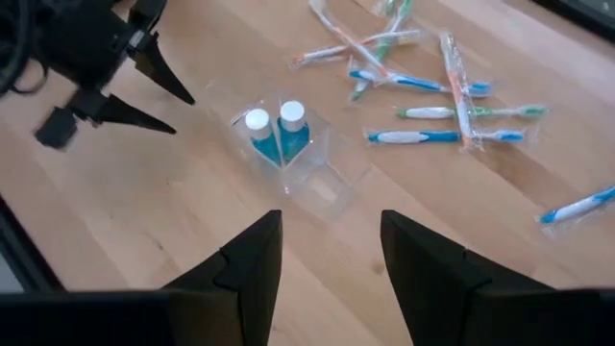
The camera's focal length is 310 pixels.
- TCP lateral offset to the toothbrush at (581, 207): 0.300 m to the right
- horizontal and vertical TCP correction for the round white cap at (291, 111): 0.024 m to the left / 0.006 m up
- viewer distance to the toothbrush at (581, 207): 0.348 m
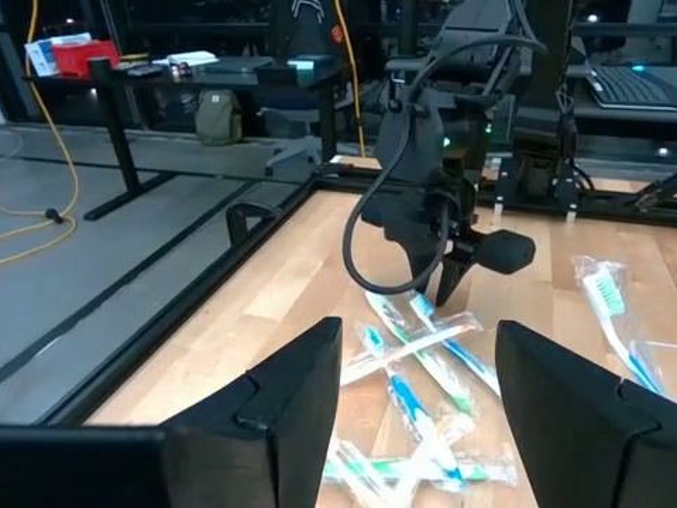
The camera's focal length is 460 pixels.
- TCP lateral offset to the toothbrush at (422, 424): 0.028 m to the right
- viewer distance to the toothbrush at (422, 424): 0.377 m
